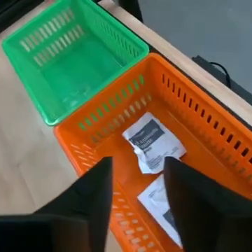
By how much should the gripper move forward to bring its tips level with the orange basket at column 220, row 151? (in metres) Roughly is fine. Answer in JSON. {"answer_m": 0.07}
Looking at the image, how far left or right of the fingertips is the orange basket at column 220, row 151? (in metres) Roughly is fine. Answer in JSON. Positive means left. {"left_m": -0.07}
